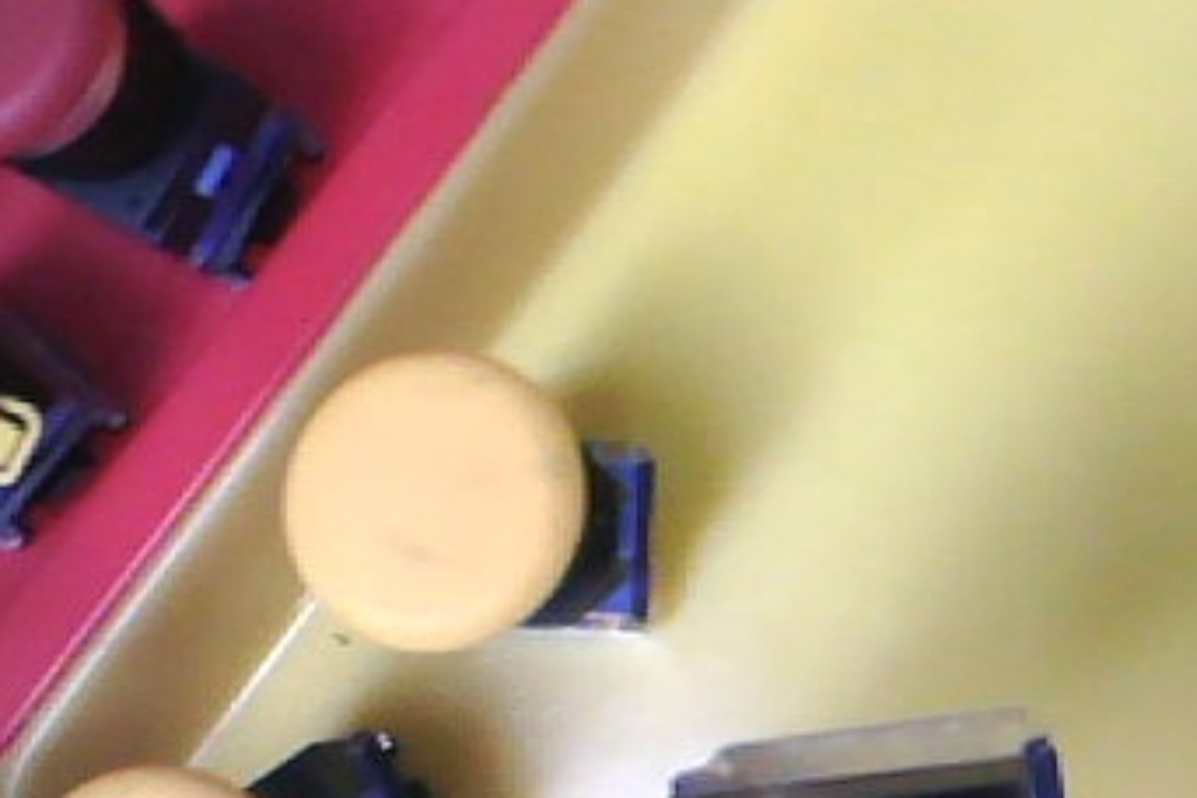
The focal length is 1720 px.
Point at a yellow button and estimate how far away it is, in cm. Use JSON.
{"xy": [432, 502], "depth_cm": 21.8}
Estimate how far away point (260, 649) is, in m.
0.294
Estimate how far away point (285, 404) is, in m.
0.270
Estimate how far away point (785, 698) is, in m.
0.287
